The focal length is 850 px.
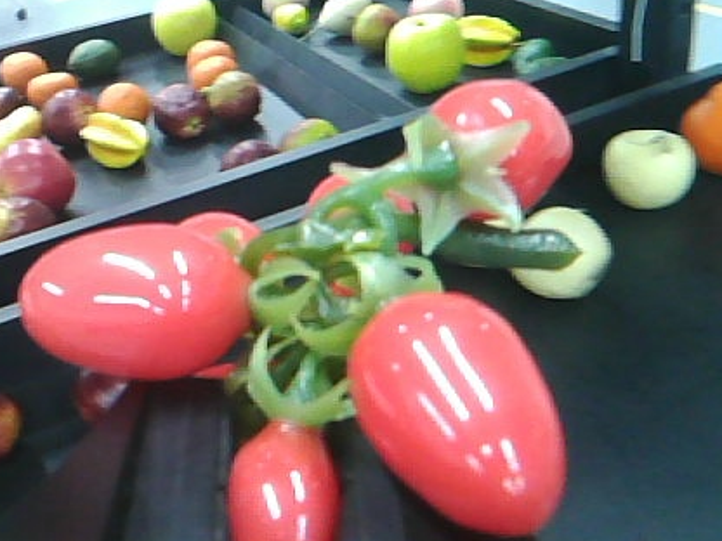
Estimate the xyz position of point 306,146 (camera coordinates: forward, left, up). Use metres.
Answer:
(0.950, 0.061, 0.139)

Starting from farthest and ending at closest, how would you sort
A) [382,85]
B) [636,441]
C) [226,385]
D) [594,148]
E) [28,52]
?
[28,52]
[382,85]
[594,148]
[636,441]
[226,385]

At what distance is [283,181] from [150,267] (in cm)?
82.8

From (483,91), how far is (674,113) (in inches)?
36.91

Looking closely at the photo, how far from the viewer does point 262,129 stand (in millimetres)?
1180

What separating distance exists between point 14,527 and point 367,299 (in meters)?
0.05

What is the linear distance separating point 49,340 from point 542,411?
0.07 metres

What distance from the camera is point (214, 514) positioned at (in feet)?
0.31

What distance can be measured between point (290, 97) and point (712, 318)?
68.6 centimetres

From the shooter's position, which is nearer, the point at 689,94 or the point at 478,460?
the point at 478,460

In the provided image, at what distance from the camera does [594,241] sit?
767 mm

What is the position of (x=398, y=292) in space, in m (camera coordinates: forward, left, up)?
(0.120, -0.005, -0.003)

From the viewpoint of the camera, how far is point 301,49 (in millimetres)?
1320

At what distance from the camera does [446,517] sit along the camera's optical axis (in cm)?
9.7

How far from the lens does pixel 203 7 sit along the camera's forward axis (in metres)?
1.43

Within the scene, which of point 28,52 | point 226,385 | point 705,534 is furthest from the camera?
point 28,52

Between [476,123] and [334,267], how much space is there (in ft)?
0.12

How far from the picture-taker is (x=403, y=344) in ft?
0.34

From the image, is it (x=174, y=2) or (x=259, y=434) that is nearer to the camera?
(x=259, y=434)

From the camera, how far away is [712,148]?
92.1cm

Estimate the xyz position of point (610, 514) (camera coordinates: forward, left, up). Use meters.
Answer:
(0.599, -0.163, -0.160)

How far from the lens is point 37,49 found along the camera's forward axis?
1415 mm

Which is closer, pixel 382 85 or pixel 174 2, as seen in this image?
pixel 382 85
